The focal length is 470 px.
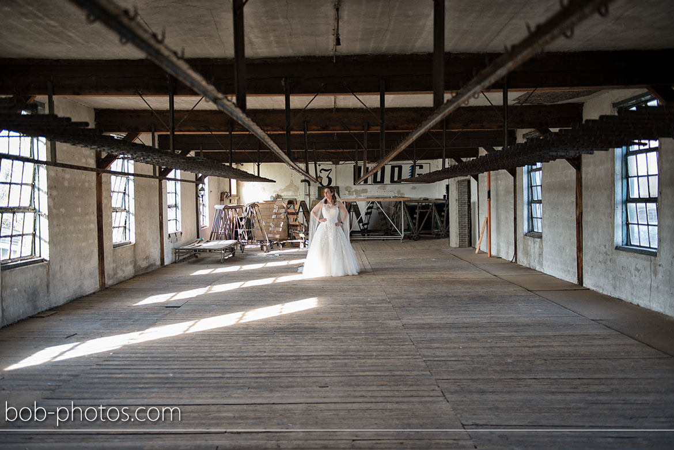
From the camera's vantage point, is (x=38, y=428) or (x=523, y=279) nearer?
(x=38, y=428)

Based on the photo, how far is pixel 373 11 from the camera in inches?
168

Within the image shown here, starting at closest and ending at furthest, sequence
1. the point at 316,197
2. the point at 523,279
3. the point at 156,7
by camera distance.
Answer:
1. the point at 156,7
2. the point at 523,279
3. the point at 316,197

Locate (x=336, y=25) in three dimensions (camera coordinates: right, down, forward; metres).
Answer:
(-0.01, -1.93, 4.52)

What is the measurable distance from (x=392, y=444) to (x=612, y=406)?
168cm

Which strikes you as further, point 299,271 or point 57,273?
point 299,271

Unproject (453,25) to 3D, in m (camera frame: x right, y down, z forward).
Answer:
(1.15, -1.97, 4.62)

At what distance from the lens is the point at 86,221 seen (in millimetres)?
7973

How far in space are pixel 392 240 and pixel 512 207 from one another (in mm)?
7487

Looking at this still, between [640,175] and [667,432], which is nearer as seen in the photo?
[667,432]

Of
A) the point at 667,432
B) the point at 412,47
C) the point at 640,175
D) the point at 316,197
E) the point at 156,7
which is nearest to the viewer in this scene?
the point at 667,432

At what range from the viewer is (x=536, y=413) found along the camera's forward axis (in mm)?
3234

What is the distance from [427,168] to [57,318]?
1744cm

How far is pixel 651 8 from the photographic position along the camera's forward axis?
422cm

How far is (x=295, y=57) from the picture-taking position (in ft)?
18.3

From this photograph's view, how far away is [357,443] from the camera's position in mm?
2898

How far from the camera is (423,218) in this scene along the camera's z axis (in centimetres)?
2053

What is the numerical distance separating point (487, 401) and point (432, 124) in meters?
2.18

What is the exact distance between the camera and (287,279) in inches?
365

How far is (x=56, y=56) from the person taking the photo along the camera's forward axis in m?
5.49

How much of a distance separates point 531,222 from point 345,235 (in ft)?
14.1

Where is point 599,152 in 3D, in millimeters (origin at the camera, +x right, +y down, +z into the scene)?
(4208, -1166, 7480)

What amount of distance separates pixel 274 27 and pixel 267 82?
116 cm
